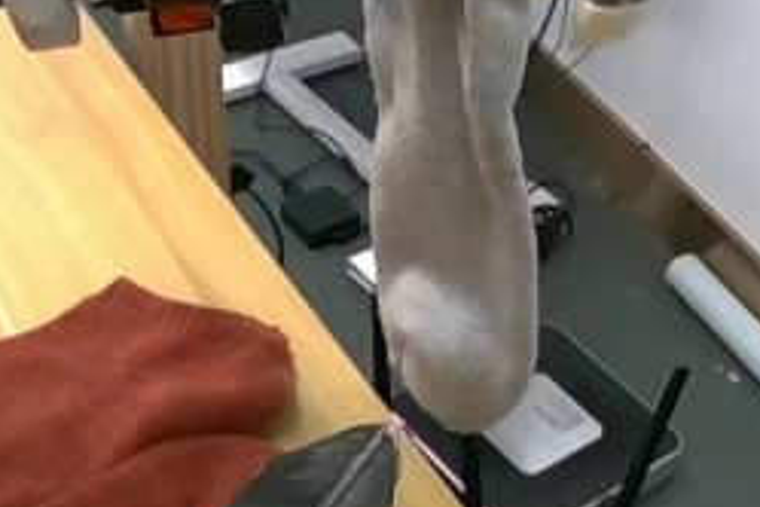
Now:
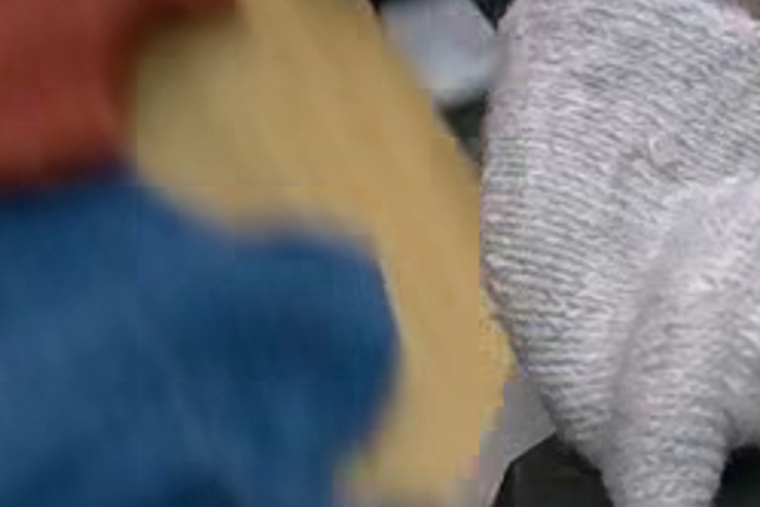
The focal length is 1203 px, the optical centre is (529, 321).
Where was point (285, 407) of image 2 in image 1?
out of view
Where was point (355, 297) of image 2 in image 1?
out of view
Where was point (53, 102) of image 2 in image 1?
out of view
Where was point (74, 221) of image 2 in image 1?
out of view
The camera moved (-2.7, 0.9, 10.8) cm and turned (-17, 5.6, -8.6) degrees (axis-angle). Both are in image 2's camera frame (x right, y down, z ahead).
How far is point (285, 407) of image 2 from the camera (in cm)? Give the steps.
Match in image 1: out of view, so can't triangulate
Estimated depth ≈ 24.8 cm
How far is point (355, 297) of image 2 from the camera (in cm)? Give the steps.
Match in image 1: out of view, so can't triangulate
Estimated depth ≈ 26.6 cm
